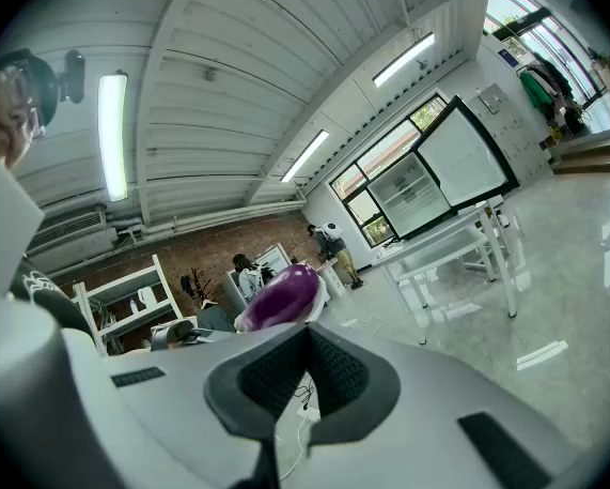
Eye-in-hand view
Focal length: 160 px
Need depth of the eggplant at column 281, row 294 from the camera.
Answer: ~6 in
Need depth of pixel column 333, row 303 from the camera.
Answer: ~120 in
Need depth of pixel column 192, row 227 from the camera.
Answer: ~89 in
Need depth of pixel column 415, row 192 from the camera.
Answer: ~39 in
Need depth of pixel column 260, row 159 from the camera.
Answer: ~98 in
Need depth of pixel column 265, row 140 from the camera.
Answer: ~86 in
